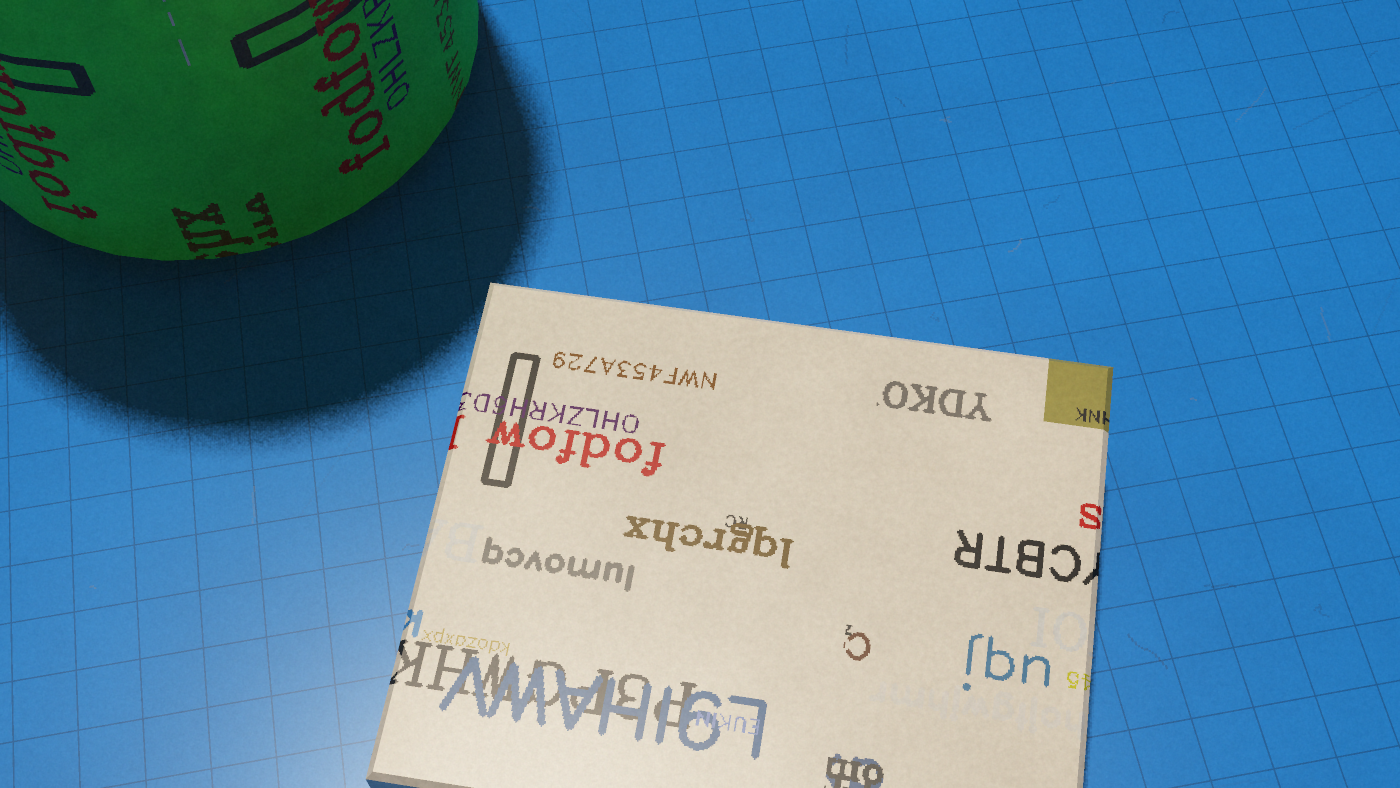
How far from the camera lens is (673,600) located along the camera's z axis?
237 mm

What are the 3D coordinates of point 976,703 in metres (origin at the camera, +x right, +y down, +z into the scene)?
(0.033, 0.037, 0.230)

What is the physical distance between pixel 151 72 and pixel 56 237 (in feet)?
0.190

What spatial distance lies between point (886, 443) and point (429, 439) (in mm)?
70

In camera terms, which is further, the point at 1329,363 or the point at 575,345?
the point at 1329,363

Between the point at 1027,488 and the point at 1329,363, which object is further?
the point at 1329,363

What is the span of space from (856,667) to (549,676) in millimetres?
37

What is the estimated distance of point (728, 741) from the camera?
228mm

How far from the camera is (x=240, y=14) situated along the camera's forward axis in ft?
0.797

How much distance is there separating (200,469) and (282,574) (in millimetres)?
21

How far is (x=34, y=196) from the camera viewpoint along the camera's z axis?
0.913 ft

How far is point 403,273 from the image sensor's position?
0.953 feet

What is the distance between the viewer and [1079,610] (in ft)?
0.773

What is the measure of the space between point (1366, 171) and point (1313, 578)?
0.070m

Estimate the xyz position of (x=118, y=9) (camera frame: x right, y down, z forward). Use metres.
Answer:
(-0.071, -0.047, 0.235)

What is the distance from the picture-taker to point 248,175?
27.0 cm

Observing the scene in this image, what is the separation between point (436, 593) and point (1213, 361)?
0.120 m

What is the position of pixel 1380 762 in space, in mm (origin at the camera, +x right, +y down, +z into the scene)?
(89, 48, 253)

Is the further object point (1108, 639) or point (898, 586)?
point (1108, 639)

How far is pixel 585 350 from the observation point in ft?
0.832

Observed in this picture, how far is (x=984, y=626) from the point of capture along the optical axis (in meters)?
0.235
